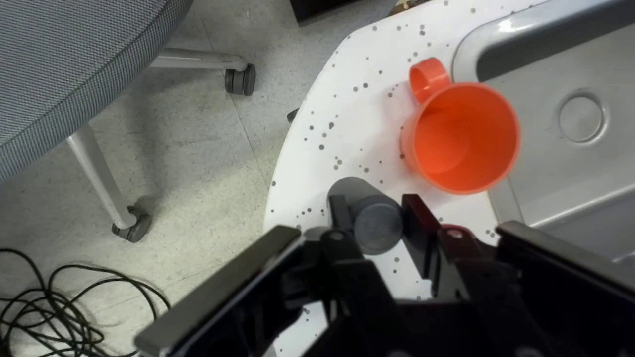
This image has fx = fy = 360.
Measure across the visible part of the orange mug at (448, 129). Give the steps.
Physical size ~ 5.6 cm
Edge pixels: (414, 111), (512, 164)
Apparent size = sqrt((512 - 414)**2 + (164 - 111)**2) = 111 px
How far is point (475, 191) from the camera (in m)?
0.18
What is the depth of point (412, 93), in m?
0.22
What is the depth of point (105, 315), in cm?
78.3
